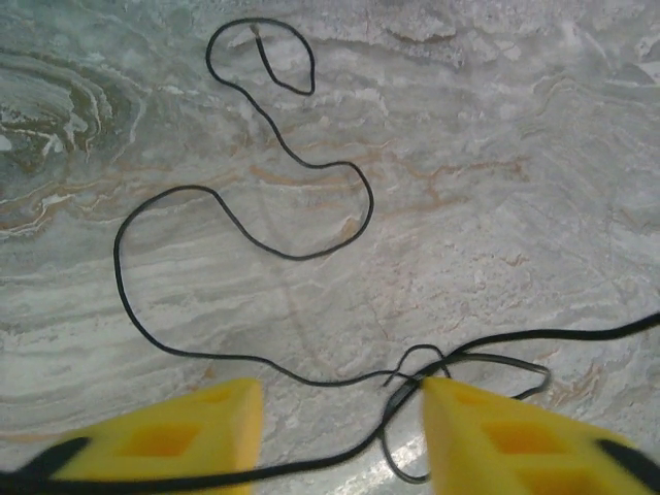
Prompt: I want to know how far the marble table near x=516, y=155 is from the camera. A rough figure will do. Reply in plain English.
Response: 21cm from the camera.

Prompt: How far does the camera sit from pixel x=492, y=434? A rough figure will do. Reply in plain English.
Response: Around 7cm.

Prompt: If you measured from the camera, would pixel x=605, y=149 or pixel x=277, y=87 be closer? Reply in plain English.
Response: Pixel x=277, y=87 is the nearer one.

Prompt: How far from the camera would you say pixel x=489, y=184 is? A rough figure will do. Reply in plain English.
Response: It's 20cm away.

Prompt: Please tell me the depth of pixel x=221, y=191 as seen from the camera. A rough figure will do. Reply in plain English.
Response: Close to 17cm.

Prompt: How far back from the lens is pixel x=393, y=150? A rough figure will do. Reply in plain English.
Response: I'd estimate 19cm.

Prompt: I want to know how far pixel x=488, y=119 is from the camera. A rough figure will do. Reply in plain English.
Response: I'd say 21cm.

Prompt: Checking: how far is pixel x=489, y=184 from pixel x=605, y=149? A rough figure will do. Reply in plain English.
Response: Estimated: 8cm.

